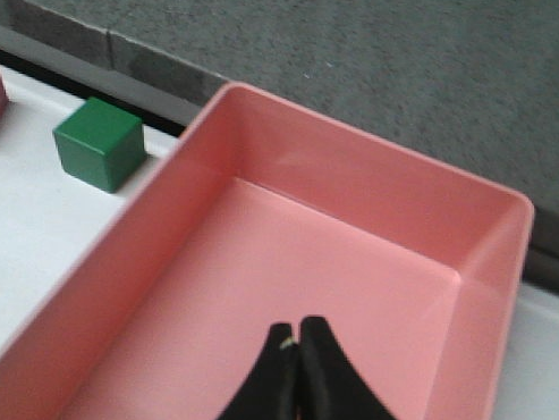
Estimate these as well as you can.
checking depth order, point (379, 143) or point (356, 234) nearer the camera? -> Point (379, 143).
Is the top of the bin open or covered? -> The top of the bin is open.
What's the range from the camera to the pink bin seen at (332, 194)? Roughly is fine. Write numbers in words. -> Forty-four centimetres.
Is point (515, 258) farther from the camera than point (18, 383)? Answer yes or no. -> Yes.
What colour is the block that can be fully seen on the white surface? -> The block is green.
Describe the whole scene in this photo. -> A pink rectangular bin sits on a white surface, with a green block beside it on the left. The dark tips of a gripper reach in from the bottom edge, over the bin. Behind the bin is a dark grey, speckled surface.
